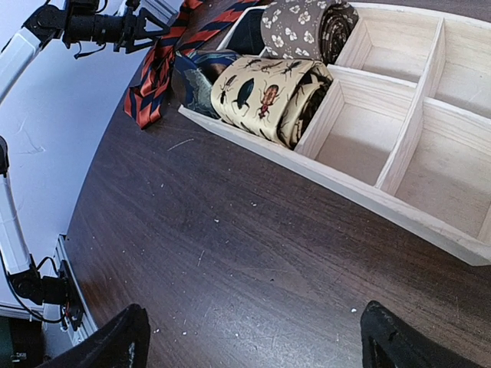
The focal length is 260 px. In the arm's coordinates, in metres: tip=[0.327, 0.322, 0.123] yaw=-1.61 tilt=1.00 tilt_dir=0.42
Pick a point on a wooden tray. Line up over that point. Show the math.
Wooden tray: at (418, 57)
Spot straight below the gripper: (337, 305)
Error right in the image ≈ 0.119 m
Error up in the image ≈ 0.190 m
Image right, in the arm's axes = (cos(yaw), sin(yaw)) = (cos(-1.61), sin(-1.61)) = (-0.039, -0.999)
Image up, in the arm's axes = (-sin(yaw), cos(yaw)) = (0.999, -0.039)
Move = error right × image right + error up × image up = 0.119 × (-0.039, -0.999) + 0.190 × (0.999, -0.039) = (0.185, -0.126) m
Goal = tip + move = (0.327, 0.322) + (0.185, -0.126) = (0.512, 0.196) m
Length of the move = √(0.185² + (-0.126)²) = 0.224 m
Already lined up (within 0.02 m)? 0.224 ≥ 0.02, so no
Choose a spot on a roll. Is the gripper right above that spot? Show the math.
Roll: at (312, 30)
Spot straight below the gripper: (337, 305)
Error right in the image ≈ 0.041 m (measured in the arm's xy plane; from this camera angle, the point appears left of the landing spot)
Error up in the image ≈ 0.185 m
Image right, in the arm's axes = (cos(yaw), sin(yaw)) = (cos(-1.61), sin(-1.61)) = (-0.039, -0.999)
Image up, in the arm's axes = (-sin(yaw), cos(yaw)) = (0.999, -0.039)
Move = error right × image right + error up × image up = 0.041 × (-0.039, -0.999) + 0.185 × (0.999, -0.039) = (0.183, -0.048) m
Goal = tip + move = (0.327, 0.322) + (0.183, -0.048) = (0.510, 0.274) m
Length of the move = √(0.183² + (-0.048)²) = 0.189 m
Lined up (within 0.02 m)? 0.189 ≥ 0.02, so no
